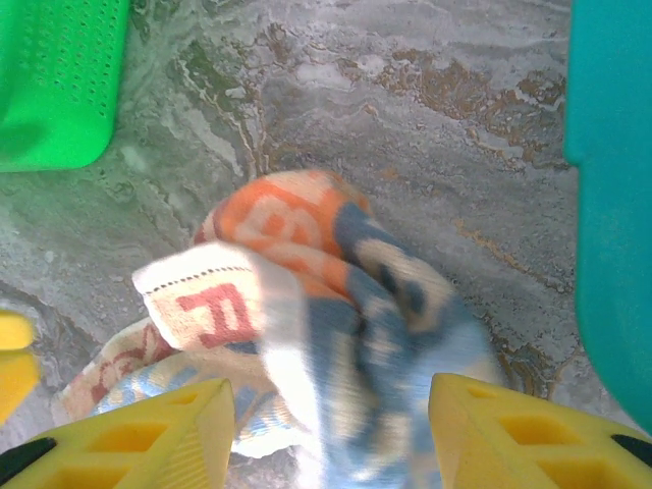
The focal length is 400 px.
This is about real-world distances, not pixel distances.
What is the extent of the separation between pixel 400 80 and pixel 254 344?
162 millimetres

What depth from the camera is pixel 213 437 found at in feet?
0.26

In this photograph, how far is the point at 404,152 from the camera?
0.21 metres

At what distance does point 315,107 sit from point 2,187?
0.32 metres

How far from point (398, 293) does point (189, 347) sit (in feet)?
0.39

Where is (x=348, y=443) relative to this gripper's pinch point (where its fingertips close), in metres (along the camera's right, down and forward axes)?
(0.006, 0.032, 0.041)

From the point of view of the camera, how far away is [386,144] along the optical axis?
21.7cm

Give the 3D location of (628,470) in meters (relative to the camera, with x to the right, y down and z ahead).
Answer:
(0.042, 0.031, 0.055)

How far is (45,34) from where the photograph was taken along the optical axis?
23.4 centimetres

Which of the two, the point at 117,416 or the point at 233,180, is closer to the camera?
the point at 117,416

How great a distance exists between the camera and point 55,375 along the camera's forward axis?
0.998ft

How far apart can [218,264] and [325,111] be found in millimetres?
115

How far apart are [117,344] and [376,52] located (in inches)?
9.89

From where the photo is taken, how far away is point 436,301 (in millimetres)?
164

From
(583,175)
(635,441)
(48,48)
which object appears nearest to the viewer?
(635,441)

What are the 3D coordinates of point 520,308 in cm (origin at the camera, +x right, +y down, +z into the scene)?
(8.9, 2.9, 18.2)

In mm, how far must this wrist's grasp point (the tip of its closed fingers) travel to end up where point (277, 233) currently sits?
94

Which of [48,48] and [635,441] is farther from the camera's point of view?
[48,48]

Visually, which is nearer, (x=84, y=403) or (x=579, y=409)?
(x=579, y=409)

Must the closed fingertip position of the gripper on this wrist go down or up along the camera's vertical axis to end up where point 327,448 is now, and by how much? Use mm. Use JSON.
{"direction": "down", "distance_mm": 34}

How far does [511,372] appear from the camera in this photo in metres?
0.18

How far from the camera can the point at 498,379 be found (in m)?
0.17

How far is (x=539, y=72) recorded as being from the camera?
0.621 feet

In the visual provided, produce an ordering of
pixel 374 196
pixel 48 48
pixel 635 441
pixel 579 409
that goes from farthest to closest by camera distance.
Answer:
pixel 48 48 > pixel 374 196 > pixel 579 409 > pixel 635 441

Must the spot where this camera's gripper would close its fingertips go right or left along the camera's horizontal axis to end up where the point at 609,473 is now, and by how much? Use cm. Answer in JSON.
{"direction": "right", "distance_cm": 4.0}

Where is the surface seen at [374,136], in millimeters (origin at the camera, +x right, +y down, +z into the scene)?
(26, -60, 220)

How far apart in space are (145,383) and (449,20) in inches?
10.29
